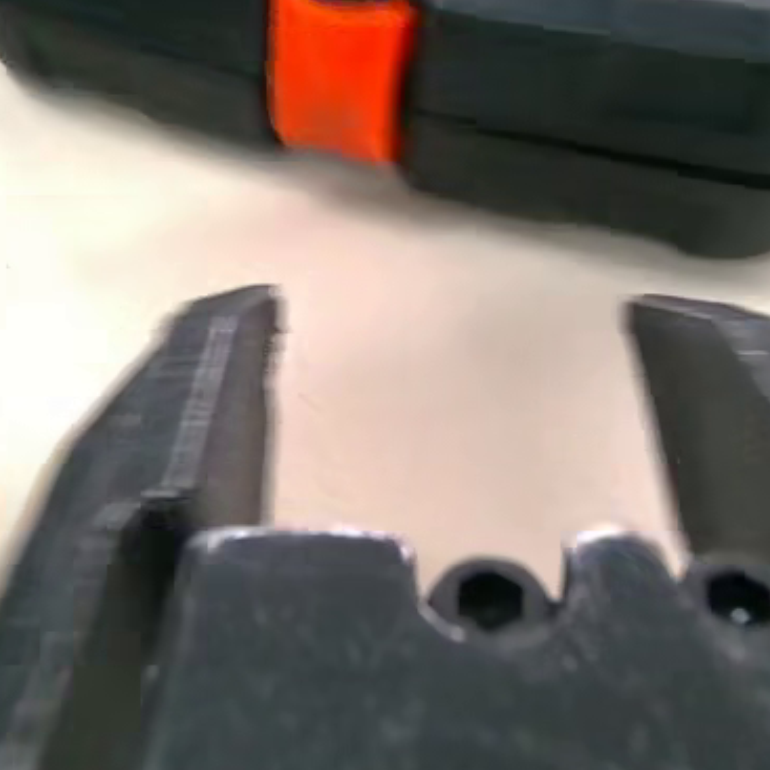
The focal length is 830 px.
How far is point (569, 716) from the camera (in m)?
0.050
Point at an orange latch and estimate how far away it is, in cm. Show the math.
Position in the image: (340, 68)
Edge pixels: (323, 150), (343, 0)
Size in the image = sqrt((343 - 323)^2 + (150 - 0)^2) = 151 px
True size ≈ 3.5 cm
Distance from the camera = focal length * true size / size in the image = 830 * 3.5 / 151 = 19.2 cm
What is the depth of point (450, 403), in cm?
15.7
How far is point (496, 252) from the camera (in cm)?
19.0
